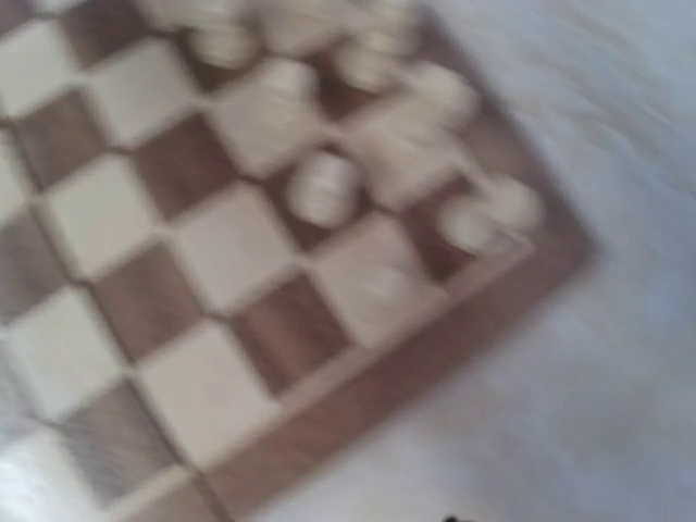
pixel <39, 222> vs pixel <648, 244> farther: Pixel <648, 244>.
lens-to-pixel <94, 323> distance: 15.2cm.
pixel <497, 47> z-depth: 21.2cm.
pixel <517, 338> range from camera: 19.2cm.
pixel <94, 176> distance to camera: 16.0cm.
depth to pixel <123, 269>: 15.6cm.
